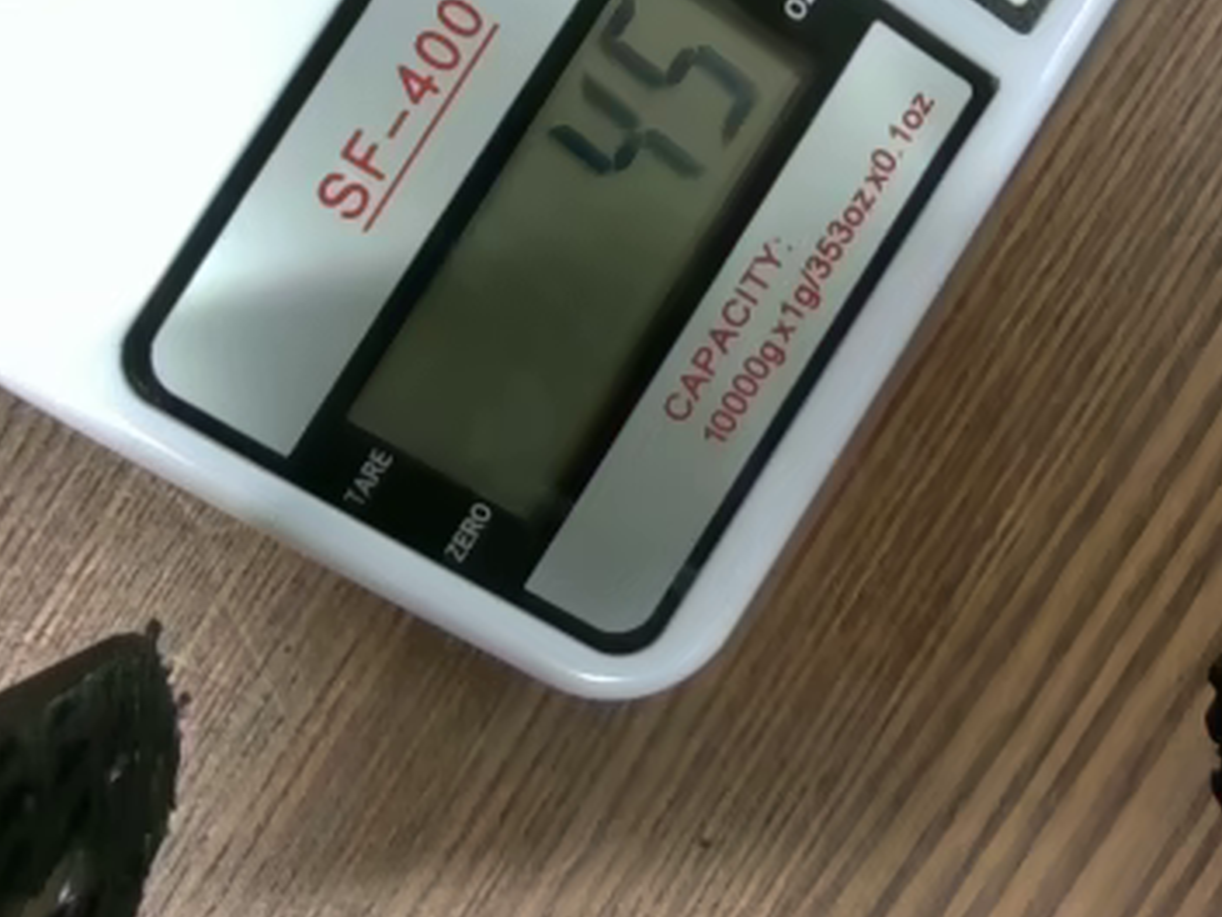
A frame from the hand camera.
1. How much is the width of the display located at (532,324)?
About 0.8 inches
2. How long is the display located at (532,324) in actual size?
About 2.0 inches
